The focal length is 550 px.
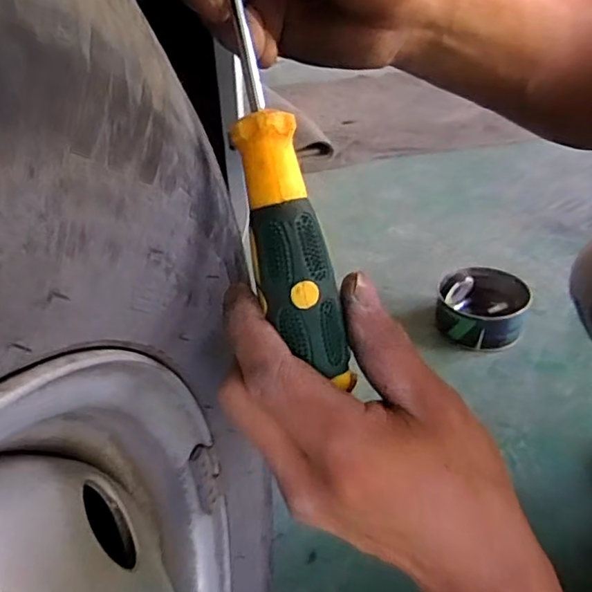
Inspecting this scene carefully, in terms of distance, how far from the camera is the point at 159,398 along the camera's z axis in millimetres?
251

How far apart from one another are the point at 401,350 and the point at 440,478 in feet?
0.162

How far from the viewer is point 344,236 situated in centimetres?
118.6

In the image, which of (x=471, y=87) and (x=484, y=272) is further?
(x=484, y=272)

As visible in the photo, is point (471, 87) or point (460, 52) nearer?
point (460, 52)

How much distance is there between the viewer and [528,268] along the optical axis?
3.560 feet

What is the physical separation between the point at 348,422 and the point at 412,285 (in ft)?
2.913

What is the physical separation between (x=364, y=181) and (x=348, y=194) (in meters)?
0.092

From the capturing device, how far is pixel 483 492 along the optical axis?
0.645ft

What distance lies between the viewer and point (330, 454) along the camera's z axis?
186 mm

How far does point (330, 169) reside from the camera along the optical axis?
1.474 m

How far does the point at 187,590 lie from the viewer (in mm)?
349

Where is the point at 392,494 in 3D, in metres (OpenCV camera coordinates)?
(0.033, 0.068, 0.187)

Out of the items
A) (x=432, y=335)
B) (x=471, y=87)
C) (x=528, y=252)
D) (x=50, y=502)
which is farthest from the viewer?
(x=528, y=252)

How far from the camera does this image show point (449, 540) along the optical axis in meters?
0.196

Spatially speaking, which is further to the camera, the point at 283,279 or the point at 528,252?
the point at 528,252

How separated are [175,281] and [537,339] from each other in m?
0.843

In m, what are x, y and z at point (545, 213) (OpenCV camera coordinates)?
(0.573, -0.190, 1.260)

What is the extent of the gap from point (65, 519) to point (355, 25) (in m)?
0.238

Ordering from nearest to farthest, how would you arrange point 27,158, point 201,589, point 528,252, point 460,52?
point 27,158 < point 460,52 < point 201,589 < point 528,252

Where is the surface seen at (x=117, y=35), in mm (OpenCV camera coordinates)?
(-46, -67, 142)

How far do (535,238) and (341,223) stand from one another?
1.373 feet

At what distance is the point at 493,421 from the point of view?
78.7cm
